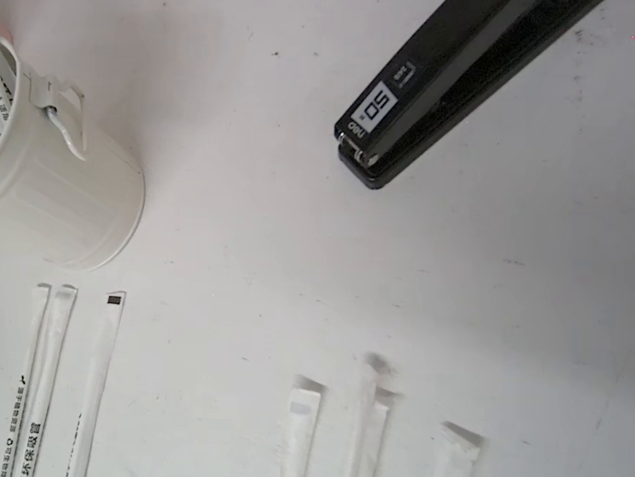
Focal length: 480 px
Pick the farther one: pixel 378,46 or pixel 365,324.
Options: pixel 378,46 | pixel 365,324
pixel 378,46
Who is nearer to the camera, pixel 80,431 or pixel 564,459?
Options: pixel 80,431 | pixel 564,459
pixel 564,459
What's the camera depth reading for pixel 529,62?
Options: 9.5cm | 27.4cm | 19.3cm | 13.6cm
27.4cm
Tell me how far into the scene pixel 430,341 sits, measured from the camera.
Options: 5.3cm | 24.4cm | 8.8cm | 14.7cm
24.4cm
